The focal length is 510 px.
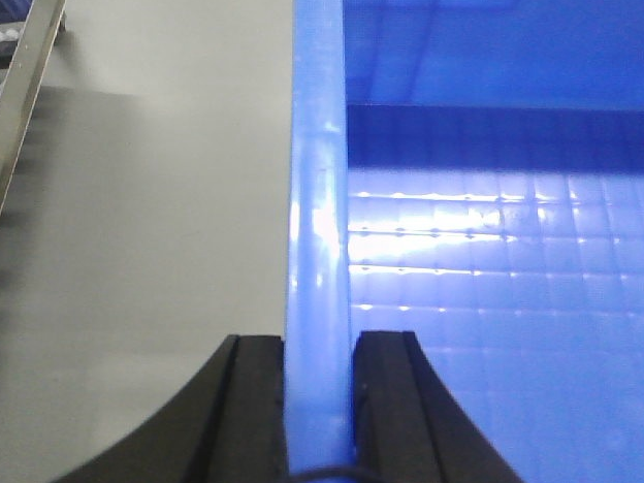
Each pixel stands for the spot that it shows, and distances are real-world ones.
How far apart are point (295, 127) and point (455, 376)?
185mm

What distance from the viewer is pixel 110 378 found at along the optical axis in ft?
3.718

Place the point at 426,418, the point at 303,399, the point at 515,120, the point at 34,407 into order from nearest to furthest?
the point at 426,418
the point at 303,399
the point at 515,120
the point at 34,407

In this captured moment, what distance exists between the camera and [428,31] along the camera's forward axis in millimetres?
322

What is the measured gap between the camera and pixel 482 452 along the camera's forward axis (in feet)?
0.250

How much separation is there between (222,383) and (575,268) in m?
0.259

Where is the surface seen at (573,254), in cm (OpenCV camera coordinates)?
(14.3, 0.7, 29.8)

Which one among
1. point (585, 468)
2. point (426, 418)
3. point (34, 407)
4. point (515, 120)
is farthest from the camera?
point (34, 407)

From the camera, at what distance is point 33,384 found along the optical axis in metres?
1.146

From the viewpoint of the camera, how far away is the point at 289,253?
10.5 centimetres

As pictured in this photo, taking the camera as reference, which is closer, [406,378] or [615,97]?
[406,378]

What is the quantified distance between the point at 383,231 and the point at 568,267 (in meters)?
0.105

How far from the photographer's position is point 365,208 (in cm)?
29.9

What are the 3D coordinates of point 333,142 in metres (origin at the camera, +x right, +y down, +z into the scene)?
(0.003, -0.023, 0.117)

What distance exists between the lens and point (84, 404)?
112.0cm

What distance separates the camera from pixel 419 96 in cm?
31.5

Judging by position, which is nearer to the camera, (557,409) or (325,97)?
(325,97)

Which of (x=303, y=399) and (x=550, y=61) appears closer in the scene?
(x=303, y=399)

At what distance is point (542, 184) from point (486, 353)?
0.112 meters

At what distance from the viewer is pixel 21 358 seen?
115.8cm

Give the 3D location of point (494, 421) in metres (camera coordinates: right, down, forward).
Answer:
(0.085, 0.089, 0.260)

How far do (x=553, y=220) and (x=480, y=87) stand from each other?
0.091 m

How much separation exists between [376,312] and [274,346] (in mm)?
174
